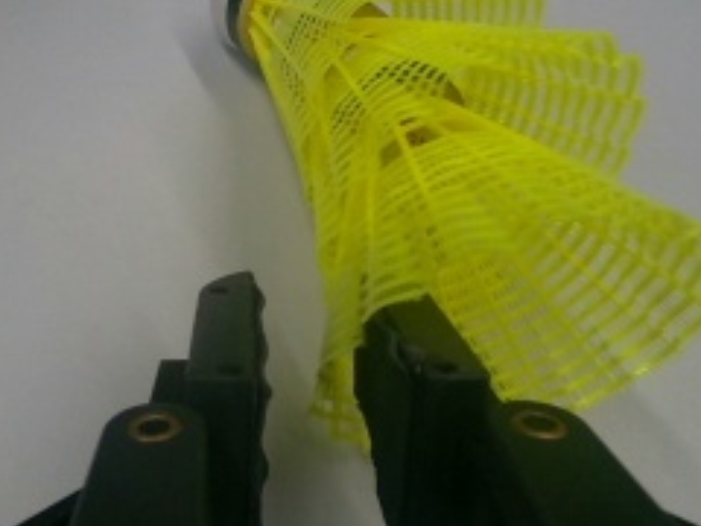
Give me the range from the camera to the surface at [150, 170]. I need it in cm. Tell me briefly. 15.0 cm or so.
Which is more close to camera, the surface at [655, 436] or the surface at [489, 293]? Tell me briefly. Closer: the surface at [489, 293]
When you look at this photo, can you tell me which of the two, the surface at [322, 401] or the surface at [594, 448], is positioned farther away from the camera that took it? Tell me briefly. The surface at [322, 401] is further.
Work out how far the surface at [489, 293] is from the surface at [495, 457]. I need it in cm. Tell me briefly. Best guess: 4.7 cm.
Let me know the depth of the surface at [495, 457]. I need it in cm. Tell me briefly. 6.8 cm.
